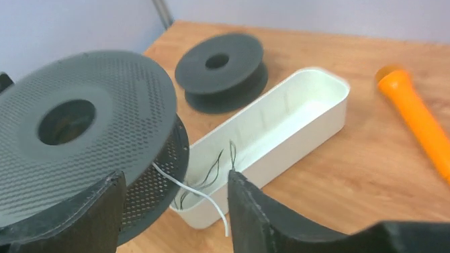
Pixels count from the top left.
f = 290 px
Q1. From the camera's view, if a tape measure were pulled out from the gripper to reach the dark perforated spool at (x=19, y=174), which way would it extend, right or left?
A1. Left

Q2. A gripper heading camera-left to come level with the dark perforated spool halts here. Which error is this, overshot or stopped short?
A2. Stopped short

